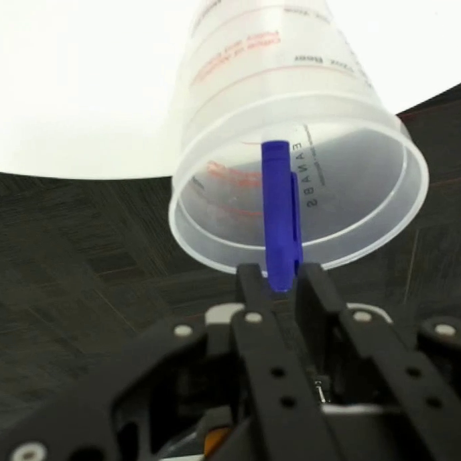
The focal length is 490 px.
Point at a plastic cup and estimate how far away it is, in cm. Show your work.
Position in the image: (276, 86)
Opposite edges: (181, 136), (408, 136)
Size in pixels = 408 - 181 = 227 px
True size ≈ 7.5 cm
Depth = focal length * true size / size in pixels = 490 * 7.5 / 227 = 16.2 cm
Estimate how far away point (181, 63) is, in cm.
25.0
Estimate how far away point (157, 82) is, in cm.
26.0
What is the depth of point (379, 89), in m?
0.272
